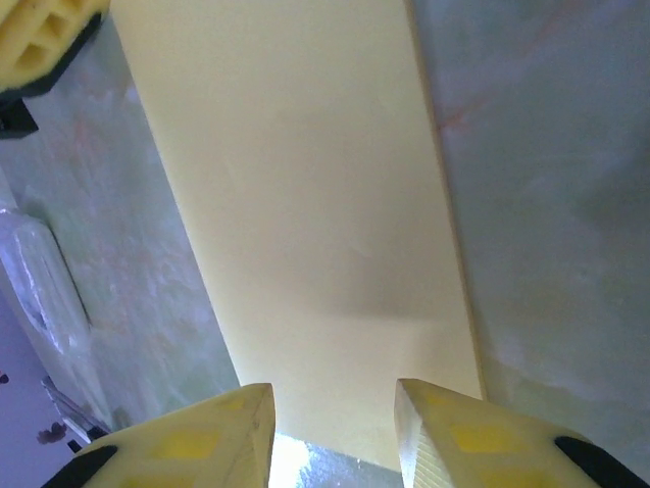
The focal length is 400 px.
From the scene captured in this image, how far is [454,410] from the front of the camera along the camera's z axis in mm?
73

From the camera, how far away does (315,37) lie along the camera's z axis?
0.271 ft

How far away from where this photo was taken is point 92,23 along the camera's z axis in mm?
125

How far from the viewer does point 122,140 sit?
0.500 ft

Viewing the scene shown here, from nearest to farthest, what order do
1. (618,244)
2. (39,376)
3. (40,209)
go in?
(618,244) < (40,209) < (39,376)

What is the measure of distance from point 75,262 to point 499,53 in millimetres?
275

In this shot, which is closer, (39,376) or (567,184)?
(567,184)

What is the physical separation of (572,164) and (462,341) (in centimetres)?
4.5

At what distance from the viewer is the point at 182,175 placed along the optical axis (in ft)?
0.44

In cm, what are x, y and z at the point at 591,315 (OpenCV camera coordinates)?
(4.8, 1.3, 7.0)

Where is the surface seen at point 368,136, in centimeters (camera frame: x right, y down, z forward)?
(0.9, -2.3, 8.4)

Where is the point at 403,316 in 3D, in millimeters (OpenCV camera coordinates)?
(19, 18, 98)

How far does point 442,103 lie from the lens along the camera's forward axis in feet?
0.24

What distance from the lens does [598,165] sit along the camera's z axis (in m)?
0.06

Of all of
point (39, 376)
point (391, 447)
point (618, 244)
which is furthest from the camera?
point (39, 376)

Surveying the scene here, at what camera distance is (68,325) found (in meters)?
0.28

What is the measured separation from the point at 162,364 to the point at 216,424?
17.6 cm

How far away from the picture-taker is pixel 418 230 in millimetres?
85

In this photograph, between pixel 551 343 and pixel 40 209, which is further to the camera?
pixel 40 209

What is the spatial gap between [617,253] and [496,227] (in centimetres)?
1.9

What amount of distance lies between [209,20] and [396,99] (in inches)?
2.21

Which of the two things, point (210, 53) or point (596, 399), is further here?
point (210, 53)

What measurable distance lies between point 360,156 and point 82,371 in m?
0.42
